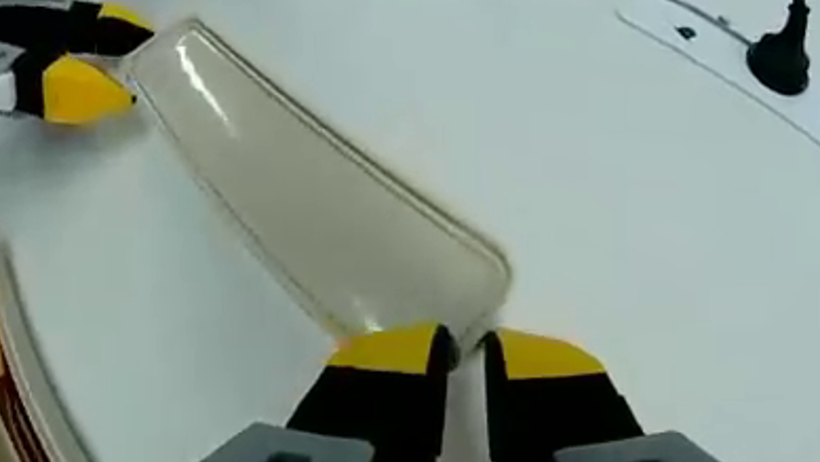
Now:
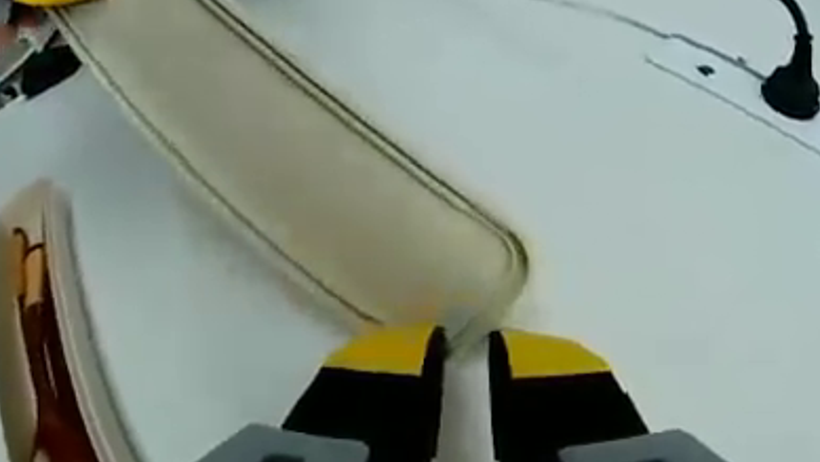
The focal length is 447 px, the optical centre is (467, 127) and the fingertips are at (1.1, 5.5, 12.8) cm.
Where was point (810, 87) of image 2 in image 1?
[800, 60]
